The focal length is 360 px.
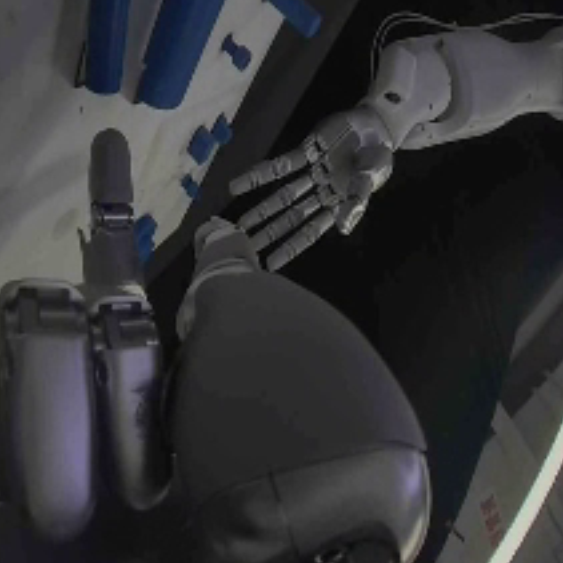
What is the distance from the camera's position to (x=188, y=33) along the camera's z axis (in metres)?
0.140

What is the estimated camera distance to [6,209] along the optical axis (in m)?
0.138

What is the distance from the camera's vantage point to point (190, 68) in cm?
15.6

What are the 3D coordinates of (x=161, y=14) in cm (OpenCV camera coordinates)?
(-4.7, -9.4, 13.3)

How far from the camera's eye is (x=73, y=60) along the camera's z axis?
124mm

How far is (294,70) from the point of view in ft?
1.811

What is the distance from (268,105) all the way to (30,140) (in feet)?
1.519

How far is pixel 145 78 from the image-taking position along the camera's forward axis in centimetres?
14.9

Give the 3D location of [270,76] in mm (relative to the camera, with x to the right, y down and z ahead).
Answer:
(-6, -215, 450)

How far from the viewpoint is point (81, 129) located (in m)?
0.160

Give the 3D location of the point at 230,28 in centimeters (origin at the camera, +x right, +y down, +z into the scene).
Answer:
(-2.9, -14.1, 22.6)

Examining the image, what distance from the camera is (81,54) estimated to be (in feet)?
0.391

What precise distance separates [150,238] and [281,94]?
351mm

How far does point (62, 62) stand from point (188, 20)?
5.6 centimetres

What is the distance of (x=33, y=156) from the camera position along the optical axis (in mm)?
136
